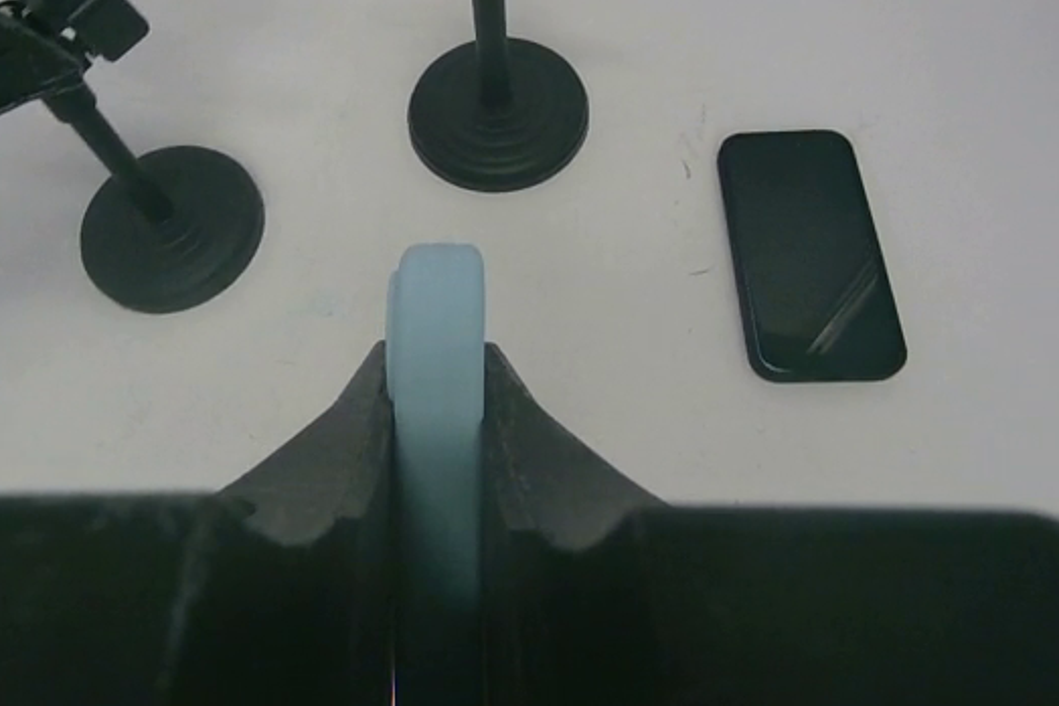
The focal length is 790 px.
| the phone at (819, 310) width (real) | 79 millimeters. |
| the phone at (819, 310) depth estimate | 409 millimeters. |
